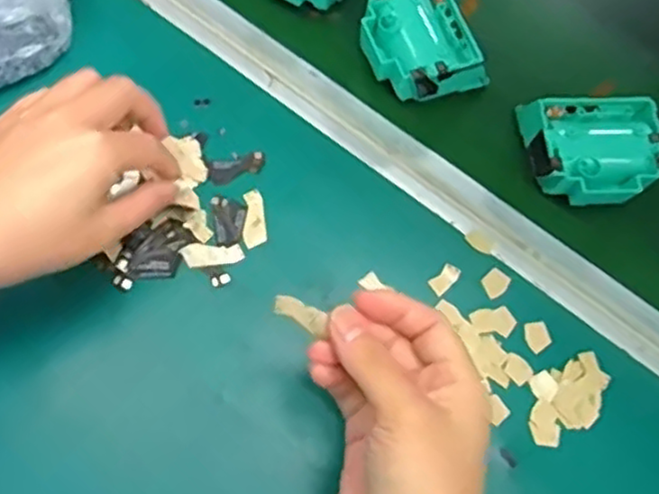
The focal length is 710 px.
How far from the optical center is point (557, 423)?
0.423 metres

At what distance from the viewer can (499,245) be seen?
45.6 cm

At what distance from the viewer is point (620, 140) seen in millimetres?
455

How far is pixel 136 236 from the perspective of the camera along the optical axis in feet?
1.408

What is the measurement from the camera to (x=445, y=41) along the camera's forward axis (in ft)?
1.548

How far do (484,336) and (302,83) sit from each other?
0.675ft

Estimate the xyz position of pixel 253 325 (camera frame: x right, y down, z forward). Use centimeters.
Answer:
(-4.6, 4.7, 42.5)

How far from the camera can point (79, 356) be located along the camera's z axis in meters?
0.414

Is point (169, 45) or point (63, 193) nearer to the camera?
point (63, 193)

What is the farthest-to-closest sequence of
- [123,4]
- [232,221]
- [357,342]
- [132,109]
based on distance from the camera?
1. [123,4]
2. [232,221]
3. [132,109]
4. [357,342]

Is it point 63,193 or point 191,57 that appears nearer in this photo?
point 63,193

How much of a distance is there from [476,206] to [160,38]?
24.4 cm

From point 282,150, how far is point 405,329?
6.35 inches

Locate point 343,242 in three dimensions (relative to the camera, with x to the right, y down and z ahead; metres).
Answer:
(0.008, -0.003, 0.449)

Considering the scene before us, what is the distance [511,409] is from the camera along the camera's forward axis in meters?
0.424

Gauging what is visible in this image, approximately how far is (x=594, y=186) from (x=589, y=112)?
0.163ft

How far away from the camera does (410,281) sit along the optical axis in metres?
0.446

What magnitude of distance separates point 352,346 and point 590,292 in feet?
0.626

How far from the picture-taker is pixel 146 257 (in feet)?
1.405

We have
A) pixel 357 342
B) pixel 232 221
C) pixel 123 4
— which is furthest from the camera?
pixel 123 4

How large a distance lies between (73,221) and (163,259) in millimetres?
87

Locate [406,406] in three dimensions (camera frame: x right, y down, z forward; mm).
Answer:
(33, 69, 317)
